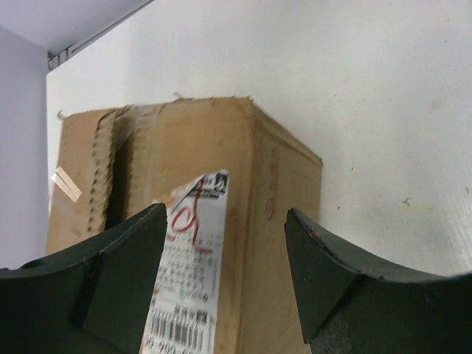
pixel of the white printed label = (x=193, y=273)
